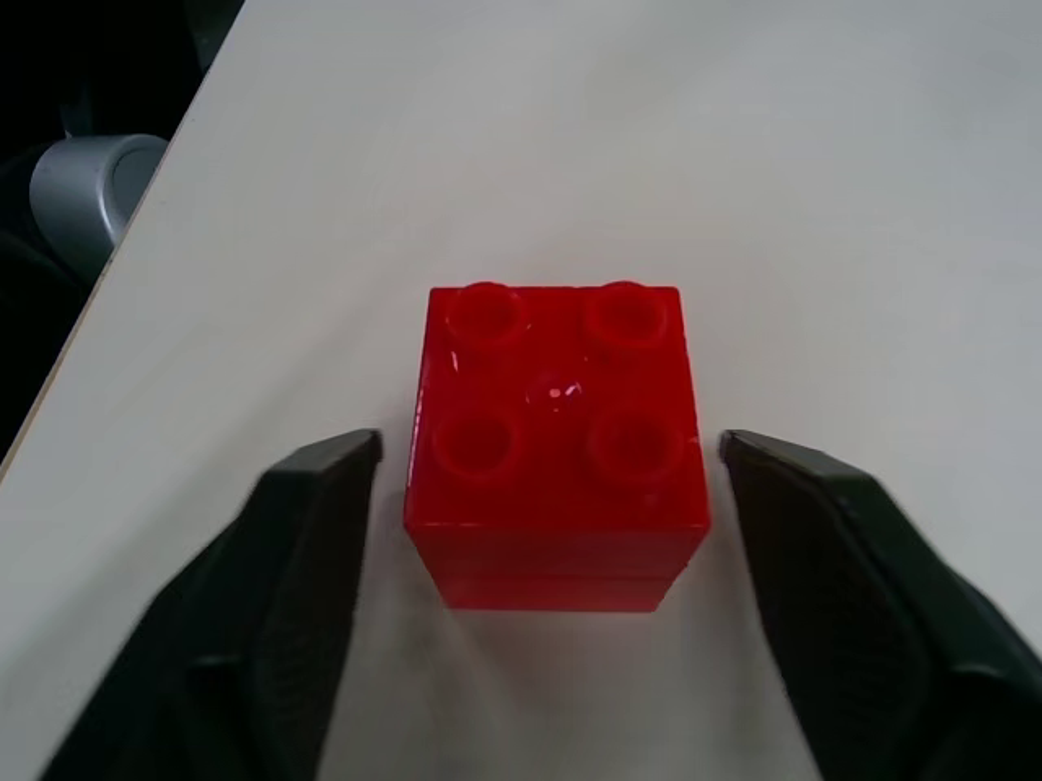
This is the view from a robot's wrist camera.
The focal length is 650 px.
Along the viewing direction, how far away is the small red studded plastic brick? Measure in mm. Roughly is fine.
76 mm
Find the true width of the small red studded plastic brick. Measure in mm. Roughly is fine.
34 mm
